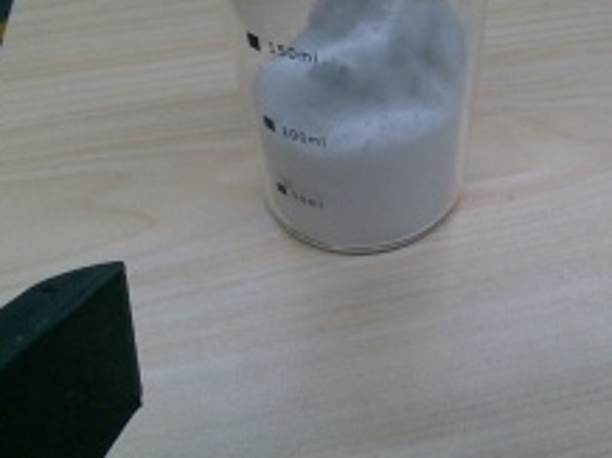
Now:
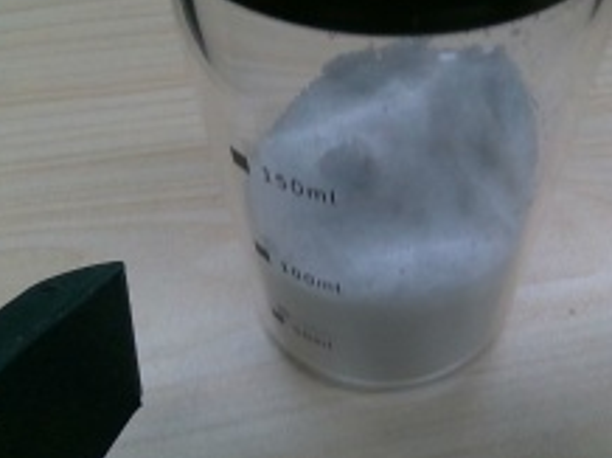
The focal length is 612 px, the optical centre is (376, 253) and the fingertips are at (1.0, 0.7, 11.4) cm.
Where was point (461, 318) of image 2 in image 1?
[418, 181]
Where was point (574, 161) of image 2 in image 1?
[514, 94]
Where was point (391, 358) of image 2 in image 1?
[366, 213]
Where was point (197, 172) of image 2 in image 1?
[216, 113]
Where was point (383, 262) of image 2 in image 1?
[355, 126]
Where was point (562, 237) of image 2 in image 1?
[504, 146]
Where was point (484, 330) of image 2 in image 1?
[437, 201]
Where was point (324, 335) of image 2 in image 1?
[316, 196]
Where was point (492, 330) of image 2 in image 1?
[445, 205]
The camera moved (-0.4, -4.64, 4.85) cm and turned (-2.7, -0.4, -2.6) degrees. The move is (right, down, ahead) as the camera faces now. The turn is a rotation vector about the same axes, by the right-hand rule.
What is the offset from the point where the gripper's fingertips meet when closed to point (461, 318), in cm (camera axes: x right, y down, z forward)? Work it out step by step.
Match in image 1: (418, 181)
Lens distortion: small
With the camera's turn undone = (418, 181) rotated by (2.7, 0.4, 2.6) degrees = (426, 154)
Parallax in y = 154 − 318 = -164 px
Pixels from centre = 154 − 253 = -99 px
Depth = (focal length × move down − pixels from centre × move ahead) ÷ parallax = (612 × (-4.64) − (-99) × 4.85) ÷ (-164) = (-2839.68 − (-480.15)) ÷ (-164) = -2359.53 ÷ (-164) = 14.4 cm
Right of the camera = (x − centre x) × depth ÷ focal length = (461 − 376) × 14.4 ÷ 612 = 2.0 cm
Down from the camera = (y − centre y) × depth ÷ focal length = (318 − 253) × 14.4 ÷ 612 = 1.5 cm
From the fingertips = (right, down, depth) − fingertips = (2.0, 1.5, 14.4) − (1.0, 0.7, 11.4) = (1.0, 0.8, 3.0) cm
Would the fingertips close on that exact spot? no
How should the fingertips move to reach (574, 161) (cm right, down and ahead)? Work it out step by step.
Match in image 1: (514, 94)
Lens distortion: small
With the camera's turn undone = (514, 94) rotated by (2.7, 0.4, 2.6) degrees = (528, 69)
Parallax in y = 69 − 161 = -92 px
Pixels from centre = 69 − 253 = -184 px
Depth = (focal length × move down − pixels from centre × move ahead) ÷ parallax = (612 × (-4.64) − (-184) × 4.85) ÷ (-92) = (-2839.68 − (-892.4)) ÷ (-92) = -1947.28 ÷ (-92) = 21.2 cm
Right of the camera = (x − centre x) × depth ÷ focal length = (574 − 376) × 21.2 ÷ 612 = 6.9 cm
Down from the camera = (y − centre y) × depth ÷ focal length = (161 − 253) × 21.2 ÷ 612 = -3.2 cm
From the fingertips = (right, down, depth) − fingertips = (6.9, -3.2, 21.2) − (1.0, 0.7, 11.4) = (5.9, -3.9, 9.8) cm
Would the fingertips close on that exact spot? no
